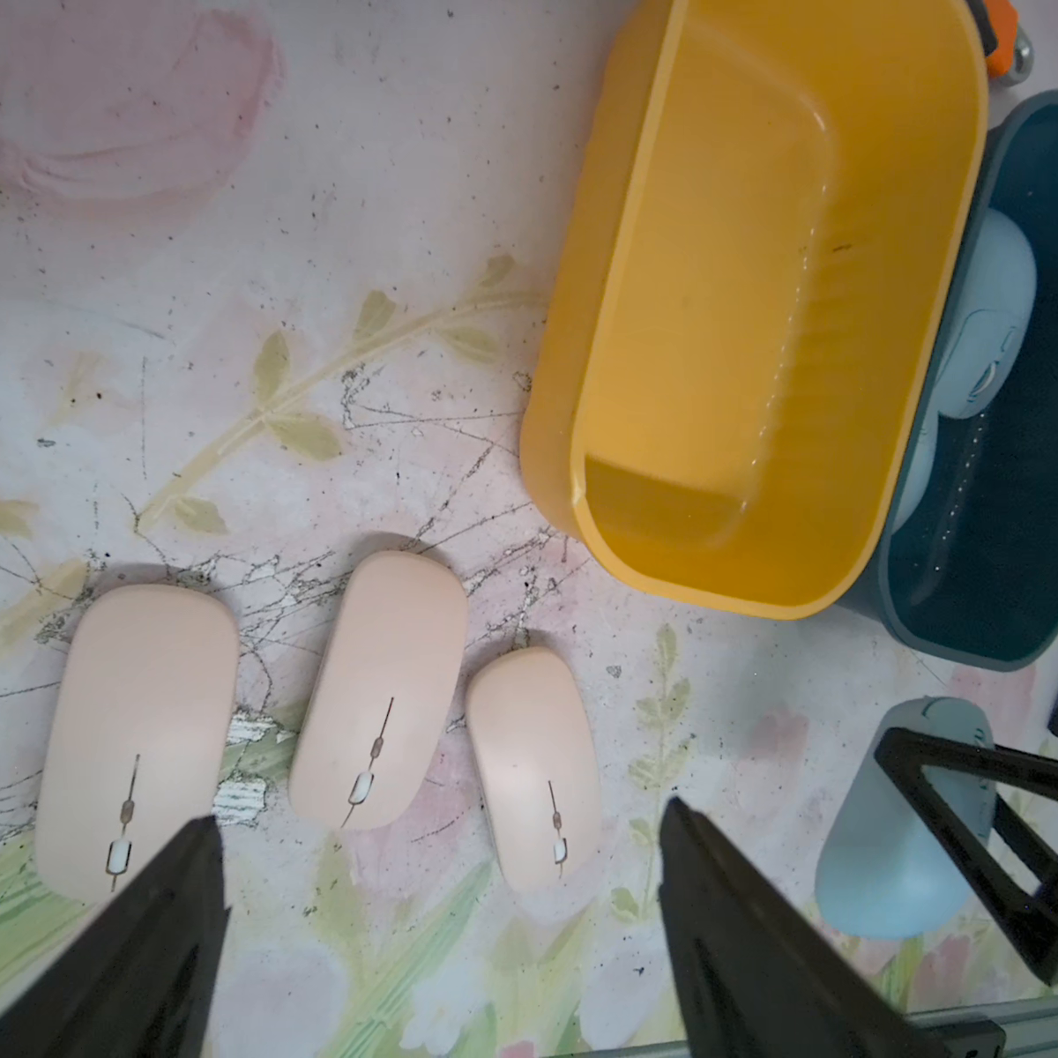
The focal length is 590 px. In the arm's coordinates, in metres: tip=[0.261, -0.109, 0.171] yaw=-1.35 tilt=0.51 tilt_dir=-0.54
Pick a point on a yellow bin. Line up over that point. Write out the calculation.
Yellow bin: at (789, 126)
Where the gripper would land: (306, 607)
Gap right in the image: about 0.233 m
Gap up in the image: about 0.205 m
Image right, in the arm's axes = (cos(yaw), sin(yaw)) = (cos(-1.35), sin(-1.35)) = (0.219, -0.976)
Image up, in the arm's axes = (-sin(yaw), cos(yaw)) = (0.976, 0.219)
Move = gap right * image right + gap up * image up = 0.233 * (0.219, -0.976) + 0.205 * (0.976, 0.219) = (0.251, -0.183) m
Goal = tip + move = (0.261, -0.109) + (0.251, -0.183) = (0.512, -0.292) m
Distance to move = sqrt(0.251^2 + (-0.183)^2) = 0.311 m
Already lined up (within 0.02 m)? 0.311 >= 0.02, so no
